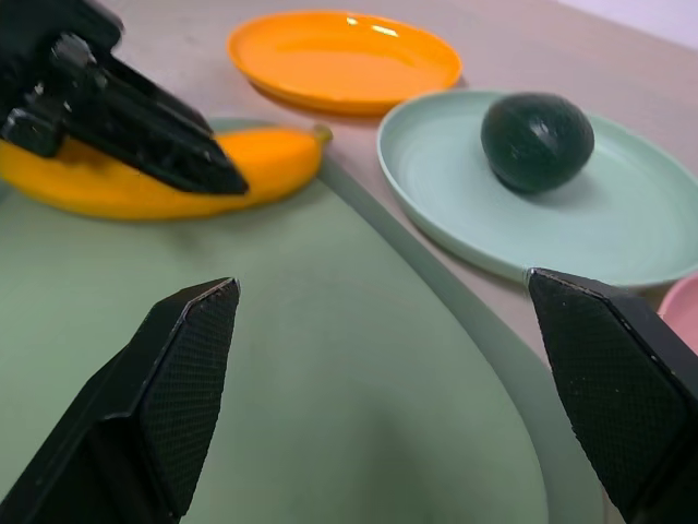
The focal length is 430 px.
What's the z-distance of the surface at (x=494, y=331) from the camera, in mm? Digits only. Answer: 192
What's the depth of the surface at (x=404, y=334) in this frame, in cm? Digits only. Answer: 18.7
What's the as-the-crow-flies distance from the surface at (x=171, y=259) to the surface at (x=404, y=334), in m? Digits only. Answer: 0.113
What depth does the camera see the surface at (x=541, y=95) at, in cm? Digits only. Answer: 24.2
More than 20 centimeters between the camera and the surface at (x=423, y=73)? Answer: Yes
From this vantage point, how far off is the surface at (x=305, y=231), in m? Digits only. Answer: 0.227
